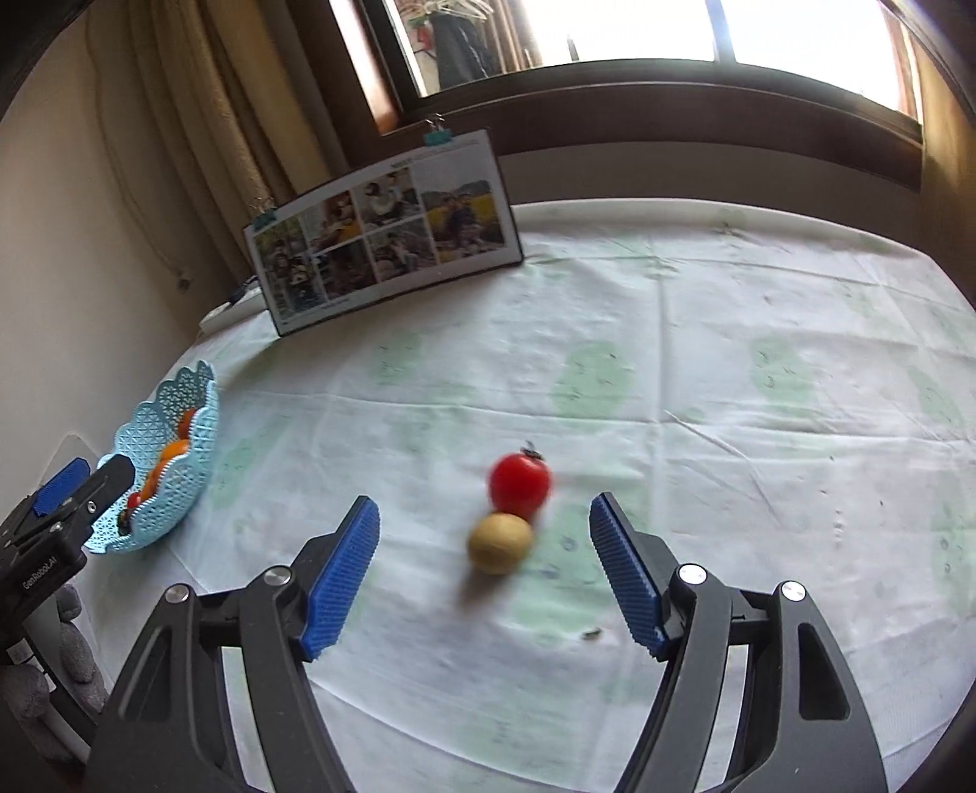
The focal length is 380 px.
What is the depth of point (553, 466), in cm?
18.1
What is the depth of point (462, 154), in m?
0.298
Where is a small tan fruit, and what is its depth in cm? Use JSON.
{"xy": [499, 543], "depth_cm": 14.0}
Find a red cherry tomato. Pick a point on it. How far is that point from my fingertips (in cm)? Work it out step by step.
Where the fingertips would meet: pixel (488, 504), depth: about 12.9 cm
Red cherry tomato: pixel (520, 480), depth: about 15.6 cm
Ahead = object depth - fingertip depth = 15.6 - 12.9 = 2.7 cm
Right of the fingertips: about 1.4 cm
Down from the fingertips: about -0.3 cm
Straight-line distance = sqrt(ahead^2 + right^2 + down^2) = sqrt(2.7^2 + 1.4^2 + (-0.3)^2) = 3.1 cm
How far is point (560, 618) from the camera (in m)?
0.128
